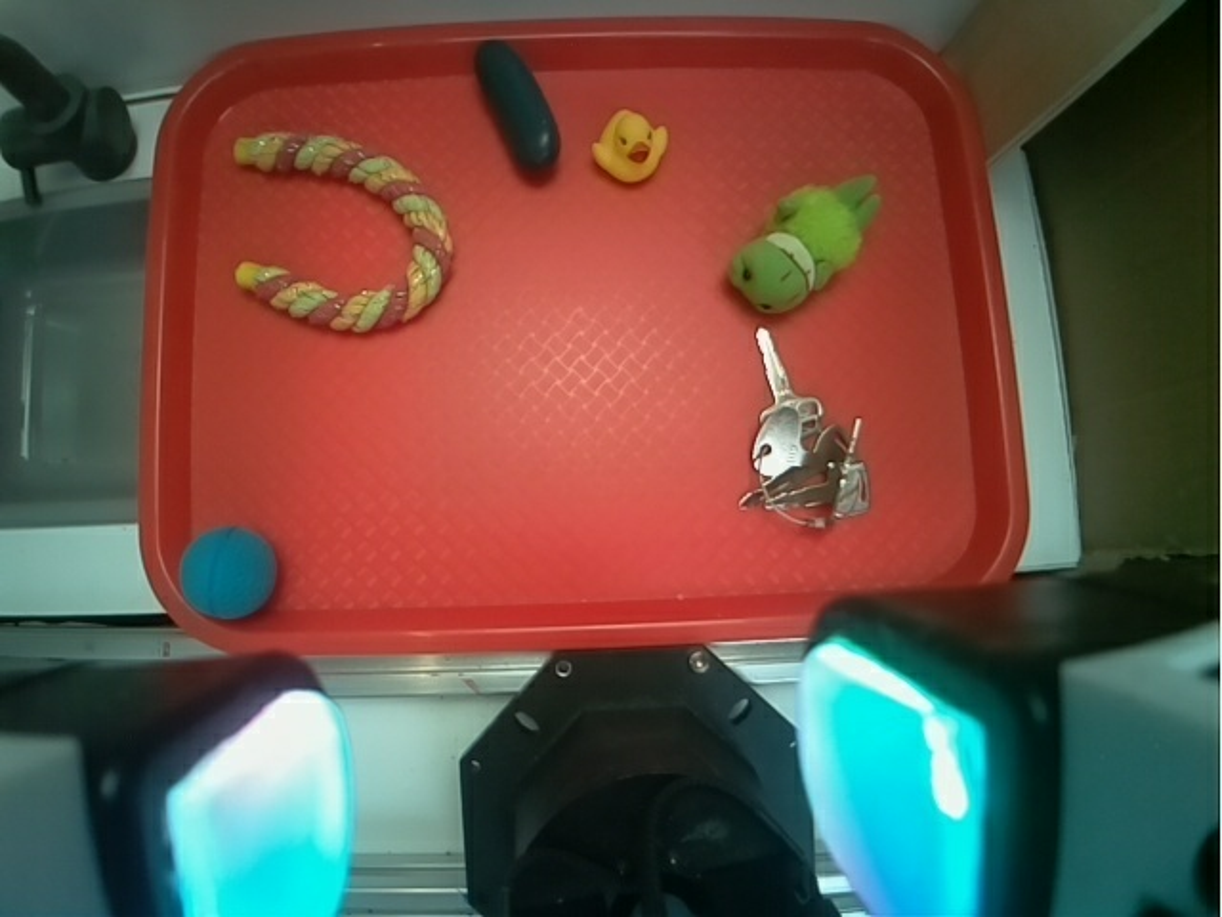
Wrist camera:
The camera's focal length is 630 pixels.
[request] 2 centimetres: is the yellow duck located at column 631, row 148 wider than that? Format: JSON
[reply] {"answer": true}
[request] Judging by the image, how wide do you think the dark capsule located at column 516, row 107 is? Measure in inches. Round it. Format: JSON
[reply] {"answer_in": 1}
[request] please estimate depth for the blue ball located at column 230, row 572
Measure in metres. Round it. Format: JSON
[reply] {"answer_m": 0.27}
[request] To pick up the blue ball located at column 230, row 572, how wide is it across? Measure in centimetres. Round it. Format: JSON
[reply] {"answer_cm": 4}
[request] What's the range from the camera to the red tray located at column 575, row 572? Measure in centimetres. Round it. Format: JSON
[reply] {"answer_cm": 30}
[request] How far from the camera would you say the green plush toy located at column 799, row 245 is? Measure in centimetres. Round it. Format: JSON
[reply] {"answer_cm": 27}
